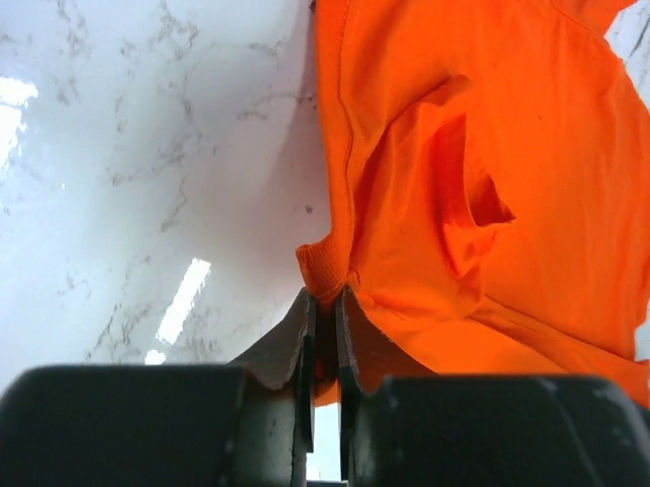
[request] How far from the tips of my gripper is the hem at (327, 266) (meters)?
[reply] 0.024 m, roughly.
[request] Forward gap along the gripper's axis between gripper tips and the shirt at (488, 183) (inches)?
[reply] I'd say 5.7 in.
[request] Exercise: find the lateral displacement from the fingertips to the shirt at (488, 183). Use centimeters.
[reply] It comes to 12.0 cm to the right.
